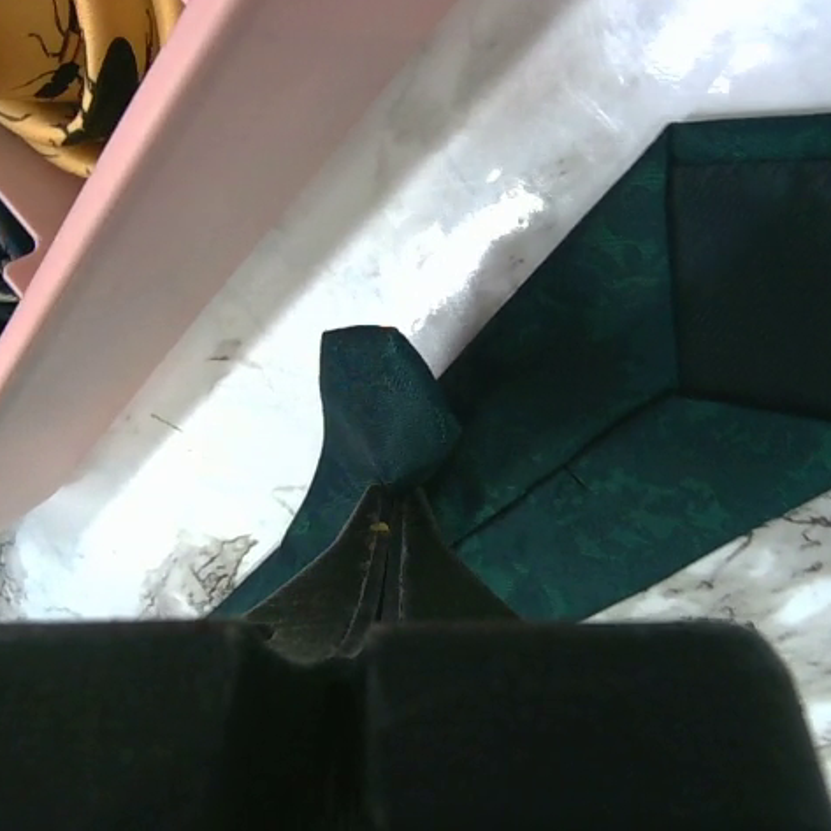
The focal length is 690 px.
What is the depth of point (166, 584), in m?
0.264
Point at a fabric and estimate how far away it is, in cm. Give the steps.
Pixel: (749, 329)
Edge pixels: (622, 178), (794, 504)
Size in pixels = sqrt((794 - 622)^2 + (504 - 178)^2) = 369 px
Physical size ≈ 8.1 cm
Depth = focal length * physical size / size in pixels = 690 * 8.1 / 369 = 15.1 cm
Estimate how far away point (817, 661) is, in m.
0.168
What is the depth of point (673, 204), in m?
0.139
